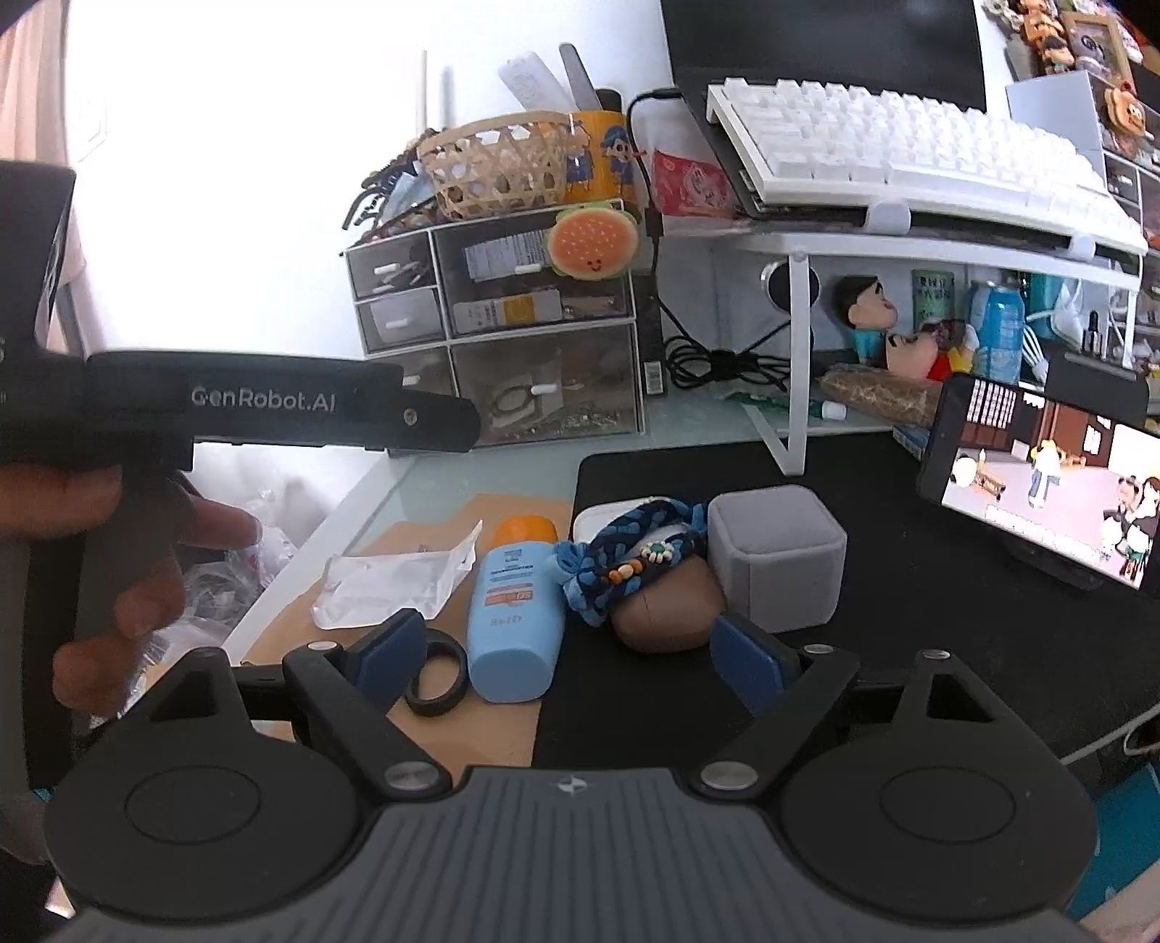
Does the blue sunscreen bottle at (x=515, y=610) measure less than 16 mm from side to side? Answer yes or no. No
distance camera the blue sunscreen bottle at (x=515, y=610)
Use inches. 8.2
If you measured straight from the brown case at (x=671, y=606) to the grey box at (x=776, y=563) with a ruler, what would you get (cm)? 4.2
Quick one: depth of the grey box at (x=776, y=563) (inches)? 7.3
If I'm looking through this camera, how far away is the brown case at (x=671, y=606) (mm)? 195
